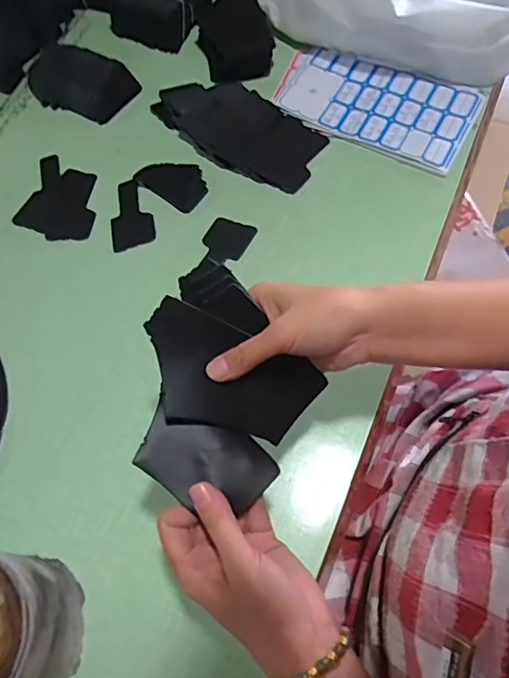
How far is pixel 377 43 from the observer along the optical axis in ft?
1.897

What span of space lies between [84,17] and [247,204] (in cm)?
37.5

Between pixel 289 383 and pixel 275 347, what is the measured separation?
39mm

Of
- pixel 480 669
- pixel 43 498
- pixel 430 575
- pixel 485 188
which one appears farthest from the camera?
pixel 485 188

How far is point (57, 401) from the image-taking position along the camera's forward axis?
48.1 cm

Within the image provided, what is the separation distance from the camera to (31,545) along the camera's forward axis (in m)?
0.435

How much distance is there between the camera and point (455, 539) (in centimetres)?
27.1

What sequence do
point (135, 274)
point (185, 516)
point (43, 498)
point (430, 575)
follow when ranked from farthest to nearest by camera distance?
point (135, 274) → point (43, 498) → point (185, 516) → point (430, 575)

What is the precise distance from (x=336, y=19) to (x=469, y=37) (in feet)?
0.457

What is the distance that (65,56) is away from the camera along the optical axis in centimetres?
62.6

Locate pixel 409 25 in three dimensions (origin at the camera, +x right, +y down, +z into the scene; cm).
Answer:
(15.7, -31.7, 54.1)

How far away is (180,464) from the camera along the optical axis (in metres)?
0.358

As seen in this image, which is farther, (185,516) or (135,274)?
(135,274)

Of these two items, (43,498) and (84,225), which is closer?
(43,498)

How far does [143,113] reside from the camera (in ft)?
2.019

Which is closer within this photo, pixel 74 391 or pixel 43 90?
pixel 74 391

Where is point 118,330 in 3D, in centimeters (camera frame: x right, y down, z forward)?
(-12.7, -0.8, 49.9)

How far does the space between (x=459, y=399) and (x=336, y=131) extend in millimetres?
321

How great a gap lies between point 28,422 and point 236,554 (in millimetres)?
254

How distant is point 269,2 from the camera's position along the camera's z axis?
631 mm

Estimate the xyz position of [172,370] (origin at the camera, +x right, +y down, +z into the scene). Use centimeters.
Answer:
(-5.5, 2.1, 36.2)

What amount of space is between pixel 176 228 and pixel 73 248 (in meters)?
0.108

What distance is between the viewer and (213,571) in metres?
0.337
